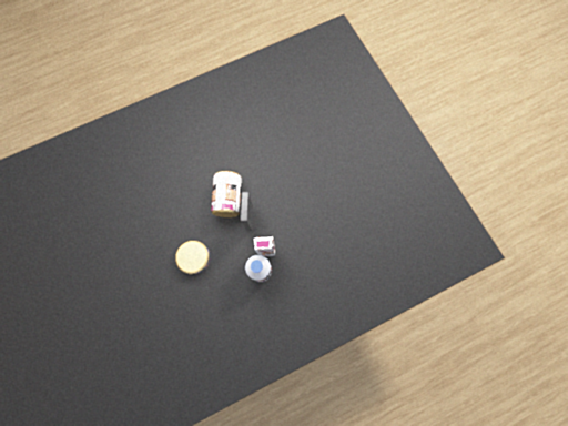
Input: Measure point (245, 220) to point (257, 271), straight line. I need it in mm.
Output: approximately 125 millimetres
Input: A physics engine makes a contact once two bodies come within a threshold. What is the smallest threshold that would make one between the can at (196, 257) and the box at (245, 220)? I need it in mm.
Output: approximately 114 millimetres
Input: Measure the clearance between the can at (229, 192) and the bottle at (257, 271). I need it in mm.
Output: approximately 127 millimetres
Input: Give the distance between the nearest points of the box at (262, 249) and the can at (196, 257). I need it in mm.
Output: approximately 131 millimetres
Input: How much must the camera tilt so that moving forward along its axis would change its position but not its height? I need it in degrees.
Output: approximately 75°
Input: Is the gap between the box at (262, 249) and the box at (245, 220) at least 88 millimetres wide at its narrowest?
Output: no
